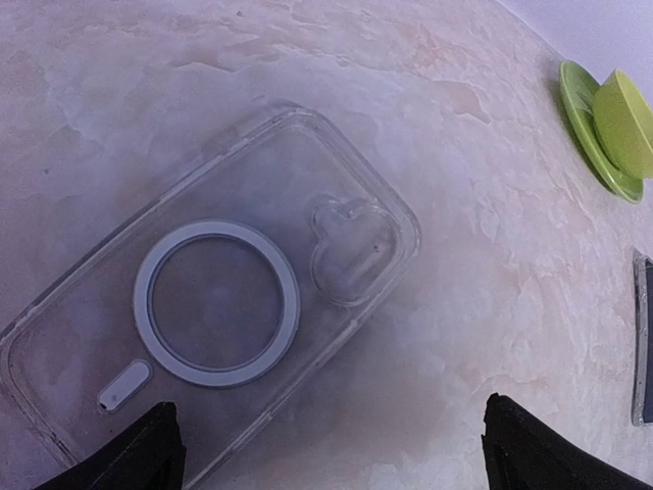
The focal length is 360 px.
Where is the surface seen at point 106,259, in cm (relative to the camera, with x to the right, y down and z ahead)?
(-7.3, 0.5, 10.4)

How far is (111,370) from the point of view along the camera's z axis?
0.315 ft

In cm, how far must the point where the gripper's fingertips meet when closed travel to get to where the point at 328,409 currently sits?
2.6

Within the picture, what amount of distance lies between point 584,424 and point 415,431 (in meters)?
0.140

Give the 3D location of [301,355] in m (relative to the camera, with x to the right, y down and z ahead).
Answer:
(-0.009, 0.038, 0.121)

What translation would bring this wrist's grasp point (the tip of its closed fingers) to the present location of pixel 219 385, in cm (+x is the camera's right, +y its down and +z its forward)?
(-3.6, -0.6, 1.3)

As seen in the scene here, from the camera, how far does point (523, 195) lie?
192 millimetres

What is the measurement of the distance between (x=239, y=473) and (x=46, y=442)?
0.219 ft

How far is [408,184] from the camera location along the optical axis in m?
0.159

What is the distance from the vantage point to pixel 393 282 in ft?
0.466

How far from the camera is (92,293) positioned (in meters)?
0.100

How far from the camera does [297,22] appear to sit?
16.3cm

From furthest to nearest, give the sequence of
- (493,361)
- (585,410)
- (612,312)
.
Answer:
1. (612,312)
2. (585,410)
3. (493,361)

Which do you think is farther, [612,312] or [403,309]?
[612,312]

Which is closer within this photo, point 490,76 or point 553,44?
point 490,76

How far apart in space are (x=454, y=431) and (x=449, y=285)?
2.55 inches

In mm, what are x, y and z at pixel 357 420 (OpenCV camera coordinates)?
(11, 64, 121)

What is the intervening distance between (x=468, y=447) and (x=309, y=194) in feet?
0.426

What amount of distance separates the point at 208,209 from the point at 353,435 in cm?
9.7

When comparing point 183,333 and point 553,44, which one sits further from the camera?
point 553,44

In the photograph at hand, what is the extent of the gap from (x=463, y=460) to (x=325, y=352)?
0.084 metres

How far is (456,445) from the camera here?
13.3 cm

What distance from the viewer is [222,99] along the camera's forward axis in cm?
13.6

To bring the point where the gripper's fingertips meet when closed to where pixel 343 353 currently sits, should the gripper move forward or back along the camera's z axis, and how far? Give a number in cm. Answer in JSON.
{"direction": "forward", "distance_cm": 3.2}

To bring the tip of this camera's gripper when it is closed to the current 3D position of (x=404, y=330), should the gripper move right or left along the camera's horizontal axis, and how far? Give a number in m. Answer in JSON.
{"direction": "right", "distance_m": 0.029}

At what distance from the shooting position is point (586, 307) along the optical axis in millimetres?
193

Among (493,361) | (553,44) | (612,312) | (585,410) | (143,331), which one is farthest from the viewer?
(553,44)
